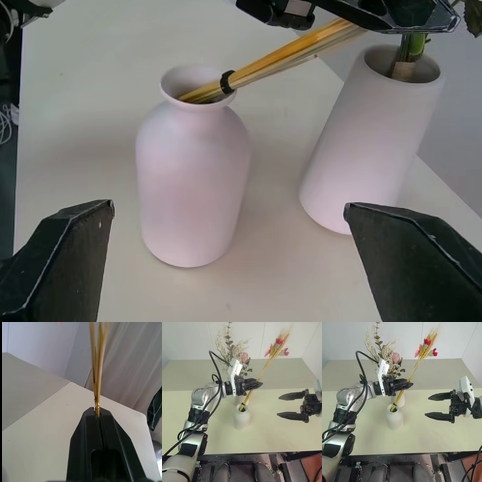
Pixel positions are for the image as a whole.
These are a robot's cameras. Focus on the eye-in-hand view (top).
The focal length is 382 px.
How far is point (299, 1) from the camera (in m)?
0.173
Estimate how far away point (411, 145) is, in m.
0.275
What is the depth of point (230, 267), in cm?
30.2
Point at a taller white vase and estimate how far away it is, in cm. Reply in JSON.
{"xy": [367, 138], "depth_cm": 26.5}
